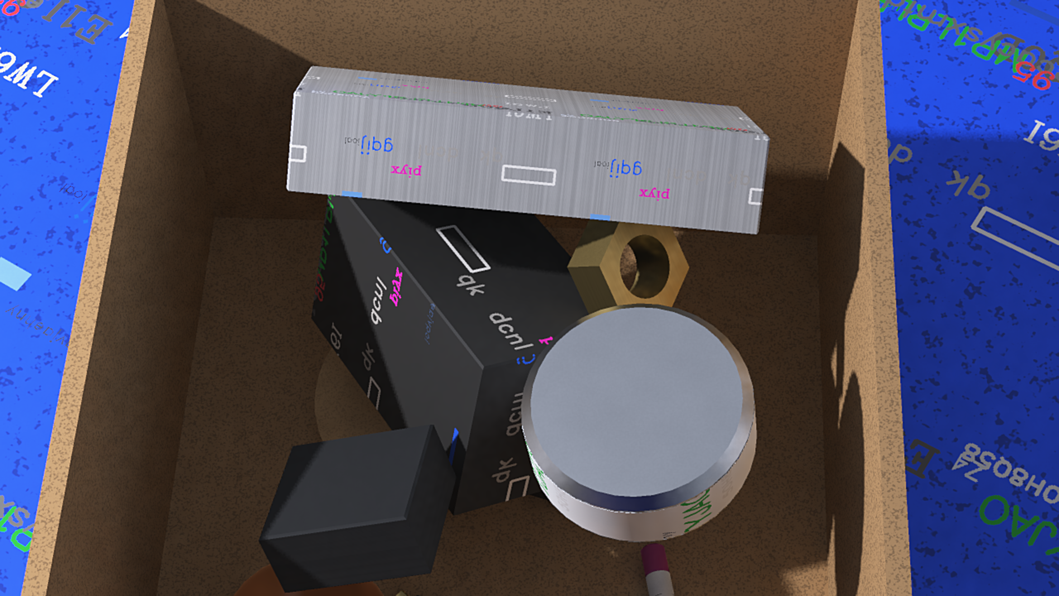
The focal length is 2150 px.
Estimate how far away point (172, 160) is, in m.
0.914
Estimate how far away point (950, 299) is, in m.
0.989
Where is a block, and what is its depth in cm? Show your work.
Location: (359, 509)
Endpoints: (265, 522), (451, 496)
Span in the image = sqrt((451 - 265)**2 + (522 - 496)**2) = 188 px
Physical span ~ 7.2 cm
Distance from the camera = focal length * physical span / span in the image = 2150 * 7.2 / 188 = 82.3 cm
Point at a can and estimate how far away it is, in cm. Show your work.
Location: (639, 422)
Endpoints: (612, 307), (670, 537)
Span in the image = sqrt((670 - 612)**2 + (537 - 307)**2) = 237 px
Physical span ~ 8.8 cm
Distance from the camera = focal length * physical span / span in the image = 2150 * 8.8 / 237 = 79.8 cm
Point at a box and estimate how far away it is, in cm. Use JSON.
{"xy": [446, 325], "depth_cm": 82.0}
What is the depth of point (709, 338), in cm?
78.9
